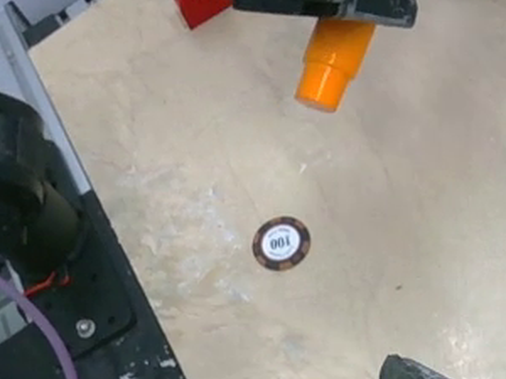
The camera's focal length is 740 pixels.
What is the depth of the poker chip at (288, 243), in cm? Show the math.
Actual size ≈ 3.8 cm
Edges: (253, 243), (309, 243)
Apparent size = 309 - 253 = 56 px
Depth = focal length * actual size / apparent size = 740 * 3.8 / 56 = 50.2 cm
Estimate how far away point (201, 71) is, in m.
0.594
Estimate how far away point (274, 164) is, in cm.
53.0
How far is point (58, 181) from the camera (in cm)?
60.4
